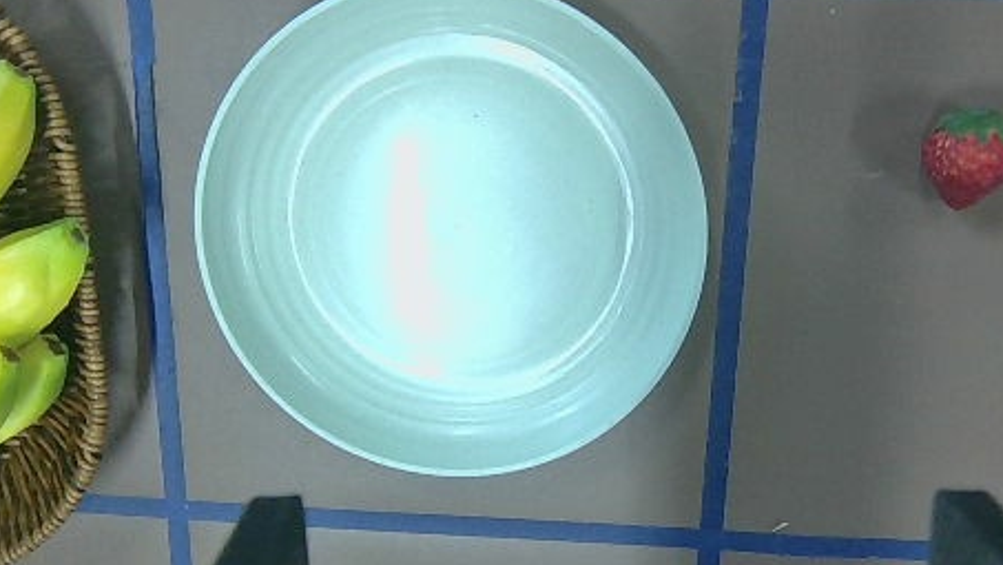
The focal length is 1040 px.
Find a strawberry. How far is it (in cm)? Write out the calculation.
Location: (970, 158)
Endpoints: (946, 114), (993, 189)
Apparent span = √((993 - 946)² + (189 - 114)²) = 89 px
True span ≈ 3.2 cm
Depth = focal length × true span / apparent span = 1040 × 3.2 / 89 = 37.4 cm
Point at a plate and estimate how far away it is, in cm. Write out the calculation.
Location: (452, 207)
Endpoints: (195, 224), (705, 224)
Apparent span = 705 - 195 = 510 px
True span ≈ 19.5 cm
Depth = focal length × true span / apparent span = 1040 × 19.5 / 510 = 39.8 cm
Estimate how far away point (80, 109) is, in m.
0.42
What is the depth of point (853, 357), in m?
0.42
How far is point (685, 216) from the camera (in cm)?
39.2
